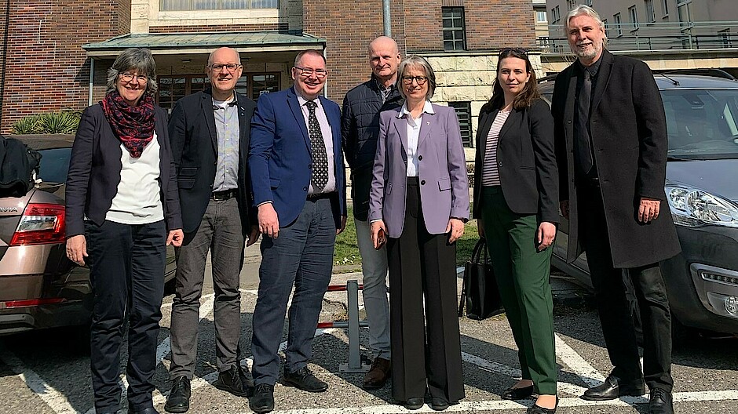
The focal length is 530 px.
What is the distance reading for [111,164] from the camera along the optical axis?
9.78ft

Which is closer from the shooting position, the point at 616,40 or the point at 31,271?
the point at 31,271

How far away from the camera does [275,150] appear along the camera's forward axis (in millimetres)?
3453

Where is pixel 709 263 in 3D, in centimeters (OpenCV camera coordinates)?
(215, 36, 338)

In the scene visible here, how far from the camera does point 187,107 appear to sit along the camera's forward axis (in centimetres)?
352

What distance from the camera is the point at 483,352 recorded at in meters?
4.22

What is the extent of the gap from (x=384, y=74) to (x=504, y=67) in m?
0.83

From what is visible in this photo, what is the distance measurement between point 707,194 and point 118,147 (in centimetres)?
365

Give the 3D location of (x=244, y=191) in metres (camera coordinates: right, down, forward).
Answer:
(-0.82, -0.10, 3.53)

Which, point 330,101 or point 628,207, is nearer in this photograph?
point 628,207

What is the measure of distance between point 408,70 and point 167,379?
107 inches

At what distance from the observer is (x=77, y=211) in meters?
2.89

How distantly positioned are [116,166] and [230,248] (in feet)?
2.88

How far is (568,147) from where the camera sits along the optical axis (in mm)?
3365

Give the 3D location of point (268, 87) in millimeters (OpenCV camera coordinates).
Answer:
(-3360, -3987, 17781)

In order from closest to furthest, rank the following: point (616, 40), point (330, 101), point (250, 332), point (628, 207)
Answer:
point (628, 207), point (330, 101), point (250, 332), point (616, 40)

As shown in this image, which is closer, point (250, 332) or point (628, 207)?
point (628, 207)

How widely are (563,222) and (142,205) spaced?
3.33m

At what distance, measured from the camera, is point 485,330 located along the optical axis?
4.80m

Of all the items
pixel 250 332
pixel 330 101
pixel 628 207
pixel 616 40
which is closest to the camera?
pixel 628 207

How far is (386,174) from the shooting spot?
338 cm

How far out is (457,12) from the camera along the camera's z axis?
19656 mm

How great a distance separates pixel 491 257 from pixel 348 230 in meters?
7.84
